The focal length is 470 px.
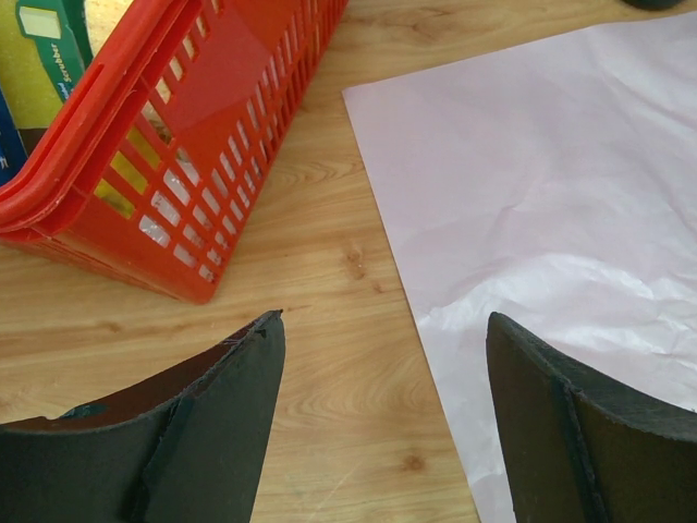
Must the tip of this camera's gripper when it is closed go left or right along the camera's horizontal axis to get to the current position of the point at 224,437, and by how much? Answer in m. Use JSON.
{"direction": "left", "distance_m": 0.036}

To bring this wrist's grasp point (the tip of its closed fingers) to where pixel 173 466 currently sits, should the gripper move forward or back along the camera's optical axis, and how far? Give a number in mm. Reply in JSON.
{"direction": "back", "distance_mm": 75}

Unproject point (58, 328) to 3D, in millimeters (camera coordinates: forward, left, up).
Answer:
(411, 241, -56)

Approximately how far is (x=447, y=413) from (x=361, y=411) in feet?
0.22

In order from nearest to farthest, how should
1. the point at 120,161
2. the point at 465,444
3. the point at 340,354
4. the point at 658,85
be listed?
the point at 120,161 < the point at 465,444 < the point at 340,354 < the point at 658,85

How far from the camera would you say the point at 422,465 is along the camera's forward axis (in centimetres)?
34.6

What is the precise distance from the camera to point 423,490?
340 millimetres

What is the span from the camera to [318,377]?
1.240 feet

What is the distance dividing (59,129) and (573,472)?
0.20 metres

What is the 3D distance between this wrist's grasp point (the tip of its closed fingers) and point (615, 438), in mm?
90

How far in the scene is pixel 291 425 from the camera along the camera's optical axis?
14.41 inches

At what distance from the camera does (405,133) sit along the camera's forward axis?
17.96 inches

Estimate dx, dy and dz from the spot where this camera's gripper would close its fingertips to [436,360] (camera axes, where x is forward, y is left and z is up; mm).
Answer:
(225, -59, -60)

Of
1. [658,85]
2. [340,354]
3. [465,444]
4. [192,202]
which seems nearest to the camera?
[192,202]

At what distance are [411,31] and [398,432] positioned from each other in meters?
0.41

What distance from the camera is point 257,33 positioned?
0.32 metres

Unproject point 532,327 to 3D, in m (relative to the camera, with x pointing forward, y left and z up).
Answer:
(0.377, -0.152, -0.054)

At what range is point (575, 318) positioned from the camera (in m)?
0.38

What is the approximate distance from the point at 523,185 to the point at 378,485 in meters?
0.29

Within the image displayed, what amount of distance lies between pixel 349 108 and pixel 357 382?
0.879ft

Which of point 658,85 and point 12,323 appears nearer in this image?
point 12,323

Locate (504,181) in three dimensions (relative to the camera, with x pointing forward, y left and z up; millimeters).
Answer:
(428, -146, 75)

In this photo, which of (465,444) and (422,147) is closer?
(465,444)

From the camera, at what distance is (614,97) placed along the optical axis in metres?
0.45

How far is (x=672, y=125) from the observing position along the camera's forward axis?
0.43 metres

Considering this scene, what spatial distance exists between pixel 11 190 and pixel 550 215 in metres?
0.38

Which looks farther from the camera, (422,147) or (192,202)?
(422,147)
